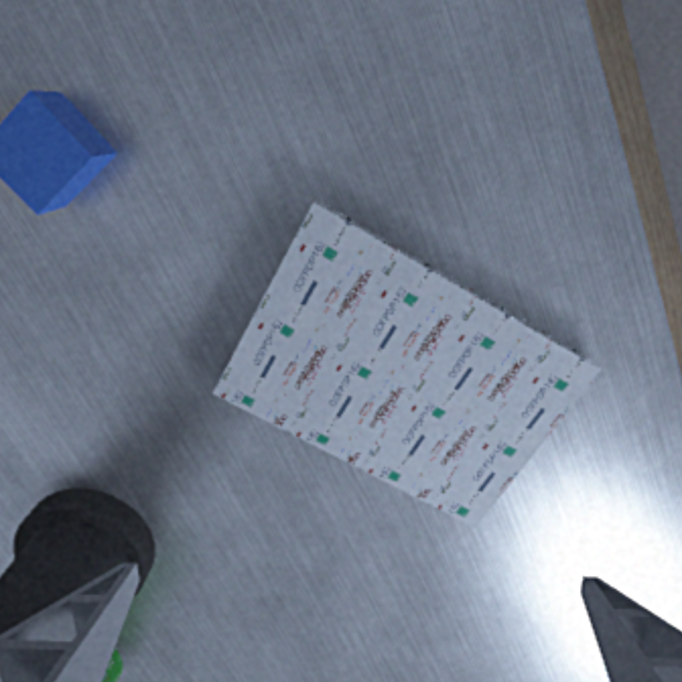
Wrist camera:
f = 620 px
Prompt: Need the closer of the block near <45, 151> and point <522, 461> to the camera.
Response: The block near <45, 151>

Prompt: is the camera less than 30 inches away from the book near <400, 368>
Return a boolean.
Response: True

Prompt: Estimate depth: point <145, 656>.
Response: 459 millimeters

